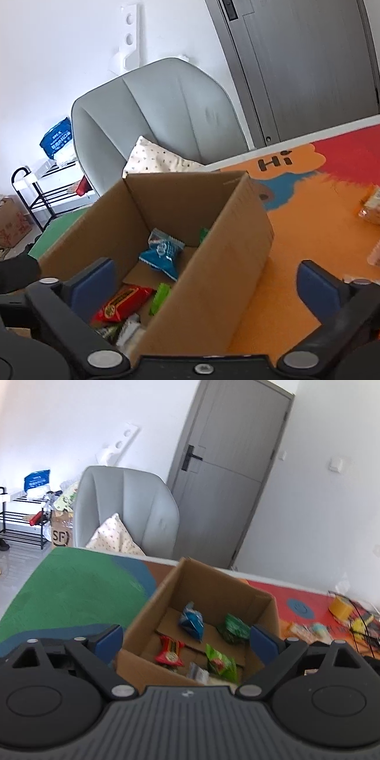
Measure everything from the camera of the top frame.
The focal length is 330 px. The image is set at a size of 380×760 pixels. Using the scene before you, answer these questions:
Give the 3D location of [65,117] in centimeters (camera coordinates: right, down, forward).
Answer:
(-81.8, -46.9, 203.7)

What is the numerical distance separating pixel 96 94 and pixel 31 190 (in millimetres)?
1660

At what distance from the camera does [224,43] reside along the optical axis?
1.730 m

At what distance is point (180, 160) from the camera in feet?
3.132

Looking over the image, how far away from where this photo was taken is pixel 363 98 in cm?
179.6

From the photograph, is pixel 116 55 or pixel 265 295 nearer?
pixel 265 295

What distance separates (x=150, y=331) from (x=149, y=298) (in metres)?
0.157

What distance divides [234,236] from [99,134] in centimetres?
71.8

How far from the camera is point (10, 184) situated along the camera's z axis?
2384mm

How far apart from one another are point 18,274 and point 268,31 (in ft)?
6.032

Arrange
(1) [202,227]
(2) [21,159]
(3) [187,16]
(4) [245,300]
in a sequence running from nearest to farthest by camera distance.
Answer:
1. (4) [245,300]
2. (1) [202,227]
3. (3) [187,16]
4. (2) [21,159]

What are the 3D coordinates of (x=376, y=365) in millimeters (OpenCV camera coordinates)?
(35, 34, 50)

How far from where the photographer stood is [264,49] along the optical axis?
1725 mm

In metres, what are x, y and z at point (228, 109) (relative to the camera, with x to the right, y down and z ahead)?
(0.108, -0.228, 0.926)

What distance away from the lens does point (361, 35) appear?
1.602 meters

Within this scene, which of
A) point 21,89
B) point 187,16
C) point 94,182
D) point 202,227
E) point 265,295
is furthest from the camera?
point 21,89

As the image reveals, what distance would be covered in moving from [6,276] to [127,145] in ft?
2.585

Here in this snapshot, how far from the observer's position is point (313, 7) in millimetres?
1565

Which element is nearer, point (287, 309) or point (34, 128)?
point (287, 309)

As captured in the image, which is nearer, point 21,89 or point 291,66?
point 291,66

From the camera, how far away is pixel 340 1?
1.519 m

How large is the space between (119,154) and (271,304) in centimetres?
71.8

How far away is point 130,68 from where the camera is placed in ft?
5.680
